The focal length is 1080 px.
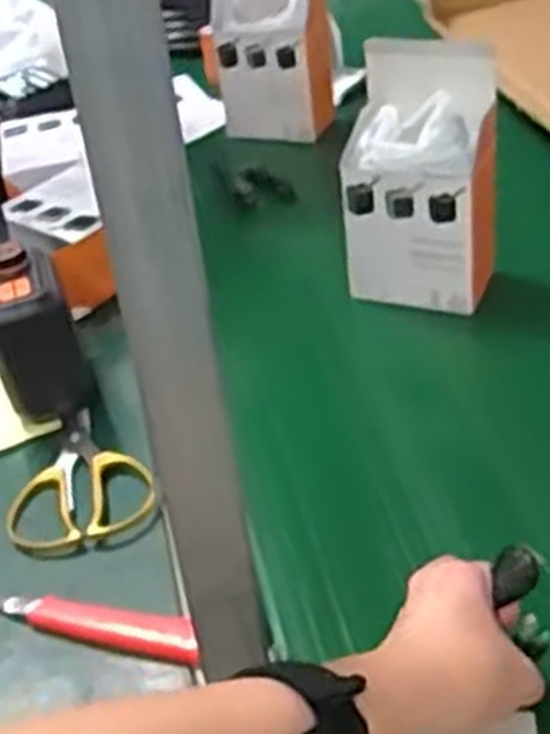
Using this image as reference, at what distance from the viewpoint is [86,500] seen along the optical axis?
2.220ft

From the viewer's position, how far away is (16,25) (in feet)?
4.46

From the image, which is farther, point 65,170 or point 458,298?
point 65,170

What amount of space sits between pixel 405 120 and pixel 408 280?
0.379 ft

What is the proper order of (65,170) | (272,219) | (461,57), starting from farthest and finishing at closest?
(272,219), (65,170), (461,57)

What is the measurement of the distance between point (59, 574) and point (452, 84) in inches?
16.25

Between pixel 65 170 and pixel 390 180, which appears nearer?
pixel 390 180

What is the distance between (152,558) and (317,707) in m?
0.29

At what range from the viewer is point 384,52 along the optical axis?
0.76m

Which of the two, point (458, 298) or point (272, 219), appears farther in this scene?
point (272, 219)

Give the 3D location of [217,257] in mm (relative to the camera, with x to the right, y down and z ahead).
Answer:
(-56, -108, 1066)

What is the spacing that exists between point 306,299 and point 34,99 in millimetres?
335

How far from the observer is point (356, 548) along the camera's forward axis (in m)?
0.87

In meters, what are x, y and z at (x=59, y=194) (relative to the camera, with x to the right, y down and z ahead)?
(-0.172, -0.138, 0.872)

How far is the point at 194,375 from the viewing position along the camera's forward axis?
15.23 inches

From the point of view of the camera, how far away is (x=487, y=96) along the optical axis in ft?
2.40

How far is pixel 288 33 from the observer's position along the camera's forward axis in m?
1.02

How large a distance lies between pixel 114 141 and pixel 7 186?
0.62 metres

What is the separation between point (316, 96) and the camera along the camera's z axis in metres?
1.05

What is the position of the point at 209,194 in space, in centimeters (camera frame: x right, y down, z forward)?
(-6.2, -16.5, 103.4)

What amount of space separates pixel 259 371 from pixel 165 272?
767 millimetres

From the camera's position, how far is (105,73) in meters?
0.31

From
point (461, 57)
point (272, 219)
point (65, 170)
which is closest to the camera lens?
point (461, 57)
